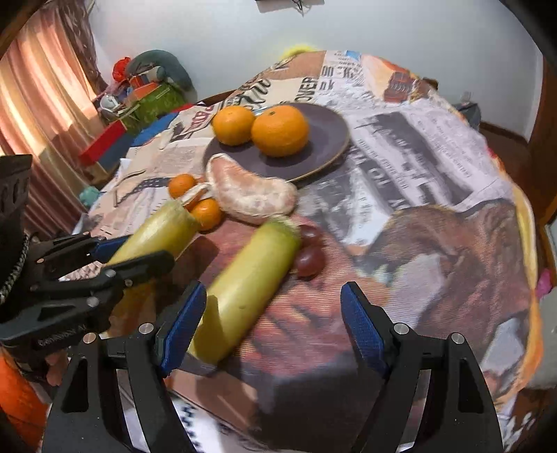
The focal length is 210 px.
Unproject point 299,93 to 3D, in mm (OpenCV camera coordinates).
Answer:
(64, -321, 427)

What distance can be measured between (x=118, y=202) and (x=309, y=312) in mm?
394

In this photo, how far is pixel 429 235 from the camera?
5.66 inches

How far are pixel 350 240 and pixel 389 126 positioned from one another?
19.4 cm

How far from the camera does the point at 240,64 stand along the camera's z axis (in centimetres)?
119.0

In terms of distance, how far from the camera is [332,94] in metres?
0.40

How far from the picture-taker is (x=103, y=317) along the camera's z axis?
79 mm

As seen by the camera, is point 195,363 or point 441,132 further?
point 441,132

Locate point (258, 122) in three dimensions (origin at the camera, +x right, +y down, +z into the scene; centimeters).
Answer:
(-1.6, -12.4, 22.4)

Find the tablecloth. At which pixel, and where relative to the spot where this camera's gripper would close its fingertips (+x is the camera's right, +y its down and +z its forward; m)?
[435, 181], offset (0.173, -0.090, 0.047)

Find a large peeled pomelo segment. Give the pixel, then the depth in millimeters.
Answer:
[252,193], 188 millimeters

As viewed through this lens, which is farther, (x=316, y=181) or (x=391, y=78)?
(x=391, y=78)

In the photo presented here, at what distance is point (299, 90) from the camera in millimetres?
433

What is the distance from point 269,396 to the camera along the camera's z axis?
10.3 centimetres

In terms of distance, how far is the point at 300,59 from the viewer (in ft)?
1.59

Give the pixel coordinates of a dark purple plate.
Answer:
(326,146)

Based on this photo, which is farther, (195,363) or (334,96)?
(334,96)

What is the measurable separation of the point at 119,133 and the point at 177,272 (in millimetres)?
1134

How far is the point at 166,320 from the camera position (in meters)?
0.08

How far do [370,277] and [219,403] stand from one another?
0.13m
